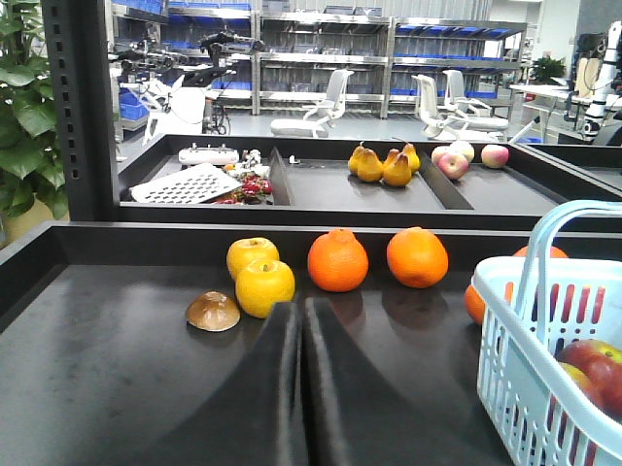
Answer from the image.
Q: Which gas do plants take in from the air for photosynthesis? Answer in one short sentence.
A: Plants take in carbon dioxide for photosynthesis.
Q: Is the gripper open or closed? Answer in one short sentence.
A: It looks closed, as the dark parts at the bottom centre meet with no clear gap between them.
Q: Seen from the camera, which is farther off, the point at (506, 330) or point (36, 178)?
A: point (36, 178)
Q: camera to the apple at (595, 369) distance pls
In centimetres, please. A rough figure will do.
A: ~46 cm
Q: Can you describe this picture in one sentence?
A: Several orange and yellow fruits and a brown, rounded item sit on a dark surface beside a pale slotted basket holding more fruit, with more produce on dark trays behind and white chairs in the background.
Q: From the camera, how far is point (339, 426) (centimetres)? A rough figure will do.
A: ~7 cm
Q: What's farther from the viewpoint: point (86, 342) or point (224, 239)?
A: point (224, 239)
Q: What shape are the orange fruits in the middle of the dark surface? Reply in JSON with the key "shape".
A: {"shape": "round"}
